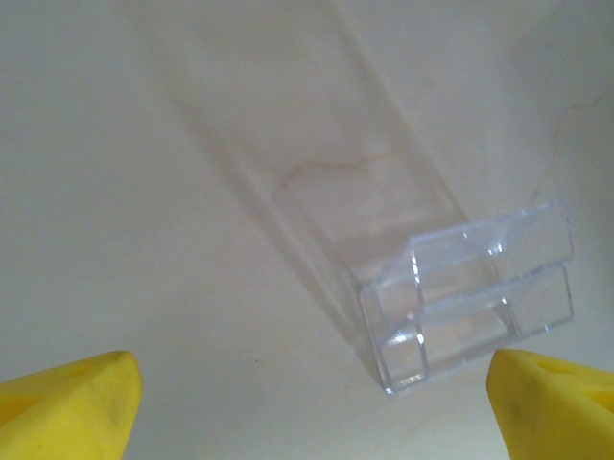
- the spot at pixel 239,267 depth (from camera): 0.204 m.
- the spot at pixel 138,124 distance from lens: 0.203 m.
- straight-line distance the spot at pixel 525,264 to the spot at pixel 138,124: 0.265 m.
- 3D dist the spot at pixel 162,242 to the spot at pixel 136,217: 0.019 m.
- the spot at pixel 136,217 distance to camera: 0.194 m.
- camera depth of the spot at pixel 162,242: 0.195 m.
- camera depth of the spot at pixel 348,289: 0.220 m.
